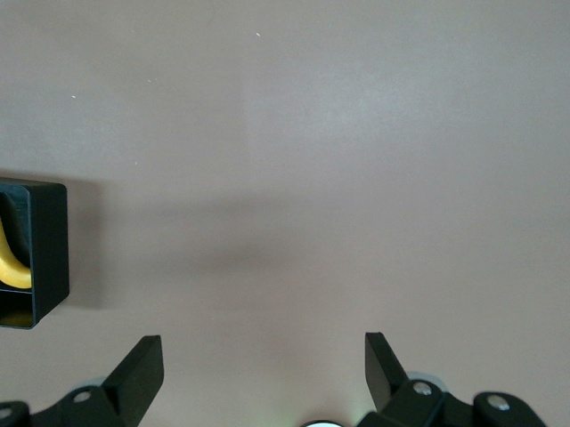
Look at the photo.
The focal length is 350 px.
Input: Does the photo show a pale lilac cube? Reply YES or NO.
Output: NO
Input: i need the depth for pixel 437,183
Output: Pixel 437,183 sits about 598mm away.
Input: depth from camera for the box
Output: 581mm from the camera.
